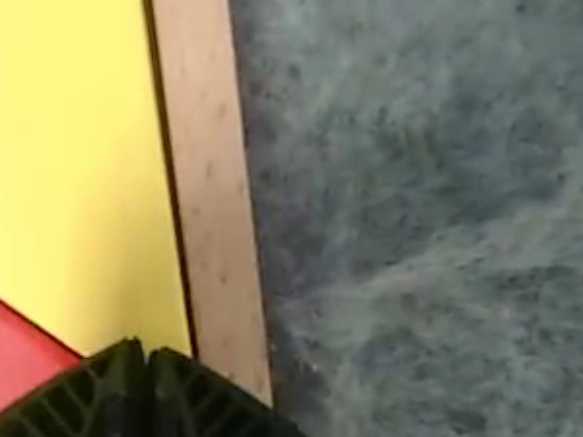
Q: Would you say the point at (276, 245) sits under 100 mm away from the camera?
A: no
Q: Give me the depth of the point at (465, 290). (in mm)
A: 137 mm
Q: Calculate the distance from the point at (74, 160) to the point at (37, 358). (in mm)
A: 29 mm
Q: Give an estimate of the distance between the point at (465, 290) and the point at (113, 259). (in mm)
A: 54 mm
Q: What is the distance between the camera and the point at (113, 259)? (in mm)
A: 123 mm
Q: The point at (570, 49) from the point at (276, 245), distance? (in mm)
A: 51 mm
